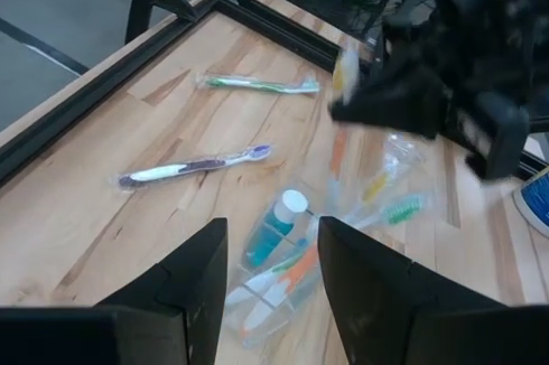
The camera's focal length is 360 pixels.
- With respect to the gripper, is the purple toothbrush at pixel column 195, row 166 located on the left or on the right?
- Aligning the TCP with the purple toothbrush at pixel column 195, row 166 requires a shift to the left.
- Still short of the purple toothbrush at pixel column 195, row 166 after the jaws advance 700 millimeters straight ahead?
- No.
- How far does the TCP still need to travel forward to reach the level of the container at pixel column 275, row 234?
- Projected onto the approach axis, the distance from the fingertips to the container at pixel column 275, row 234 comes to 17.7 centimeters.
